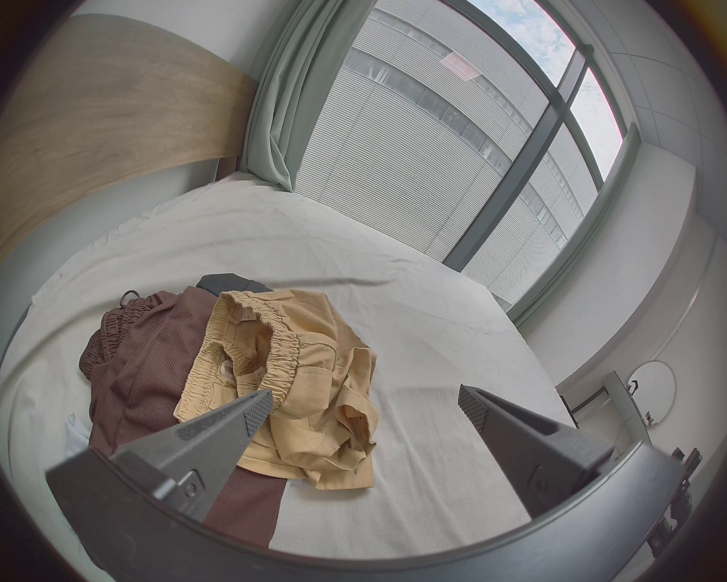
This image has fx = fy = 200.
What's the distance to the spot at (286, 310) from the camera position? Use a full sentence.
In this image, the depth of the spot at (286, 310) is roughly 243mm.
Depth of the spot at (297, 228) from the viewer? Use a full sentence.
Measured from the camera, the spot at (297, 228) is 676mm away.
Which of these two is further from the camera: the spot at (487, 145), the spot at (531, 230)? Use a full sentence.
Seen from the camera, of the spot at (487, 145) and the spot at (531, 230) the further one is the spot at (531, 230).
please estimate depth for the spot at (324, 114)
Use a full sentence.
By my estimate, the spot at (324, 114) is 817mm from the camera.
